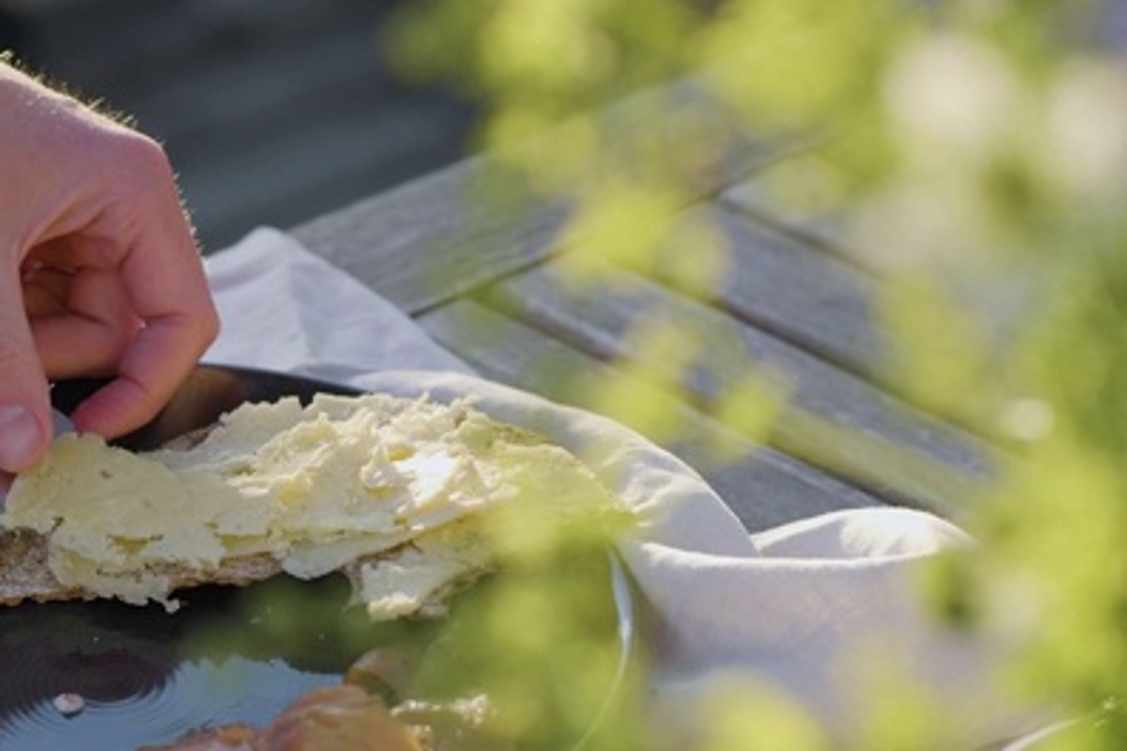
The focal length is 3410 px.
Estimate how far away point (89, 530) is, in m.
1.071
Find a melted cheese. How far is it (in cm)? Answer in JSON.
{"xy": [288, 493], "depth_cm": 107.3}
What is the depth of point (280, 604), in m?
1.070
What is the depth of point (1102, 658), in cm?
56.1
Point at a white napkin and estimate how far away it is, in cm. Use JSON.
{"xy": [675, 550], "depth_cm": 103.5}
